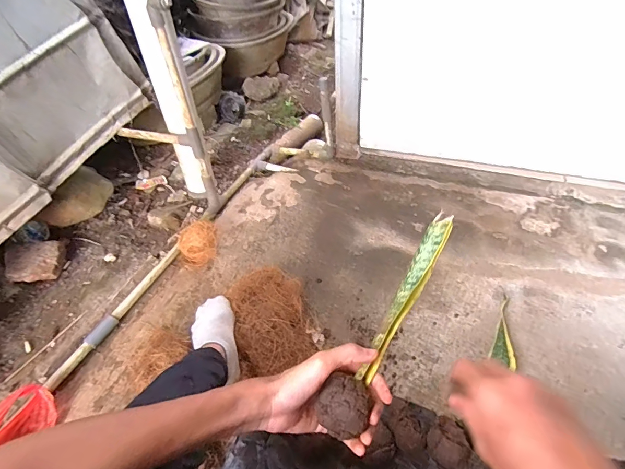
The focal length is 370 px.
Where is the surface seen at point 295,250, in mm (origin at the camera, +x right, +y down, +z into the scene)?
(-46, 42, 974)

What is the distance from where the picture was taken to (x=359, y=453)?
13.31 inches

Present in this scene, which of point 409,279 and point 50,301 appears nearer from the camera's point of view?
point 409,279

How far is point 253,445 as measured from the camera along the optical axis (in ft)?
2.033

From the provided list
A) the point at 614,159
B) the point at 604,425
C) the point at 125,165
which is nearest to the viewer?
the point at 604,425

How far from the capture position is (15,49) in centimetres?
83.5

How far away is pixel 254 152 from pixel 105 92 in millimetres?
531

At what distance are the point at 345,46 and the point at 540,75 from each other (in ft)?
1.799

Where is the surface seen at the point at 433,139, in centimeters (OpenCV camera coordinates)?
(38.6, -30.3, 117.9)

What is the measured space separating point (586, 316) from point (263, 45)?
1702mm

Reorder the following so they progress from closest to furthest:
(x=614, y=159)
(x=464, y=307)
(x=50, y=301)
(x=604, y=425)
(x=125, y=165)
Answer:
(x=604, y=425) → (x=464, y=307) → (x=50, y=301) → (x=614, y=159) → (x=125, y=165)

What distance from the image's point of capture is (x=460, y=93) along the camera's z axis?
3.618ft

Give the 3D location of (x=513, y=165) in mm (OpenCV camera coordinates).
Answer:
(619, -212, 1134)

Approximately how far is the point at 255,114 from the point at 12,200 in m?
0.992

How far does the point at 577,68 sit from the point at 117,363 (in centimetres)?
134.5

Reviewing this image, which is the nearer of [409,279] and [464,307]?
[409,279]

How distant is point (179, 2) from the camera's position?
1650 mm

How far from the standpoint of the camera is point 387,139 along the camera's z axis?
3.952 feet

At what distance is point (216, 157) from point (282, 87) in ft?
2.078

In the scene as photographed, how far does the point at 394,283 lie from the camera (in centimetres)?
87.4

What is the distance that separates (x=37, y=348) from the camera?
82.0cm

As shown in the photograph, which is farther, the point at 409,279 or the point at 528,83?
the point at 528,83

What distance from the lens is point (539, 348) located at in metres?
0.742
